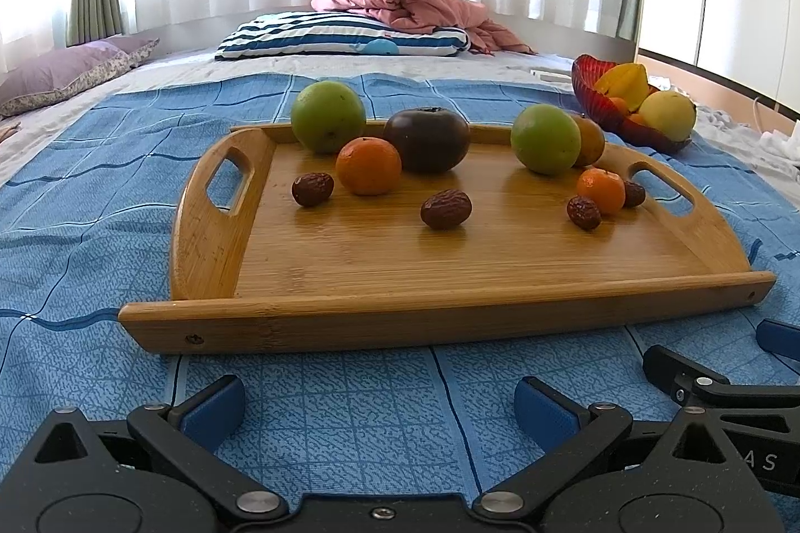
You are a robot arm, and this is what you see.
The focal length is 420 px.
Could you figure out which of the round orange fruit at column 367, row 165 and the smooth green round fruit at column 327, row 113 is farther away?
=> The smooth green round fruit.
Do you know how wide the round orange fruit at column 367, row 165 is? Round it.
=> About 4 cm.
